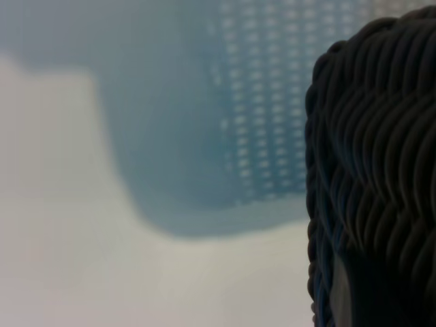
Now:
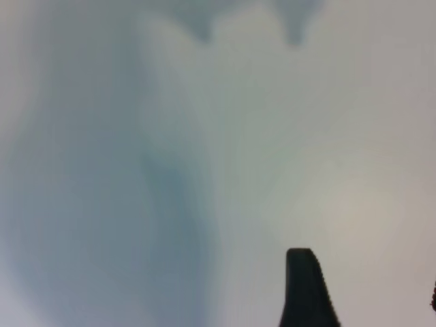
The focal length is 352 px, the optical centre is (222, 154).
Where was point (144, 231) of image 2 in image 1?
out of view
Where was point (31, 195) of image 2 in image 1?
out of view
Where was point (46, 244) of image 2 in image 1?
out of view
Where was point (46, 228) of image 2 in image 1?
out of view
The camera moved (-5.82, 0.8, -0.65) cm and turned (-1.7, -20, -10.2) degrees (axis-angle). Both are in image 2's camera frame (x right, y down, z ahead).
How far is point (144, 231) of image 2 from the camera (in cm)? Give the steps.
Match in image 1: out of view, so can't triangulate
Depth by eye: about 19.1 cm
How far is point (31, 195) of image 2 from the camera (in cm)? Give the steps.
Match in image 1: out of view, so can't triangulate
Depth by eye: about 18.7 cm
